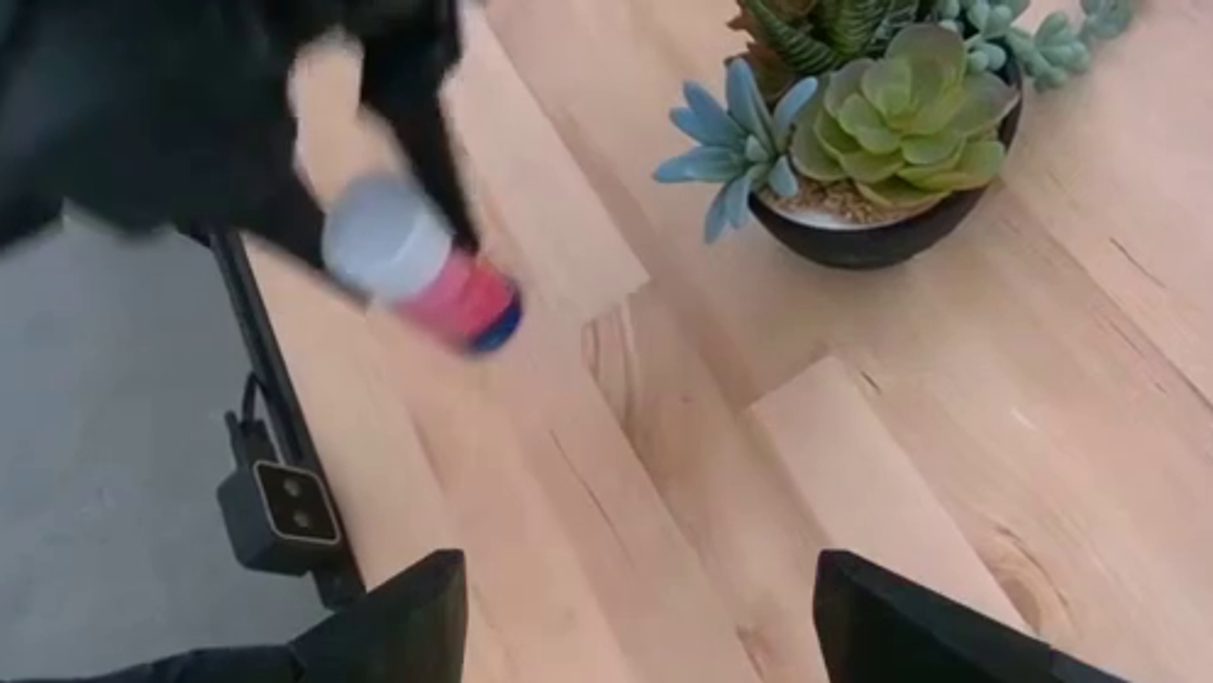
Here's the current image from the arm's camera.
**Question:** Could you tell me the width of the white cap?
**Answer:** ~3.7 centimeters.

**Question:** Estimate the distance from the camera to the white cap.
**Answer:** ~23.8 centimeters.

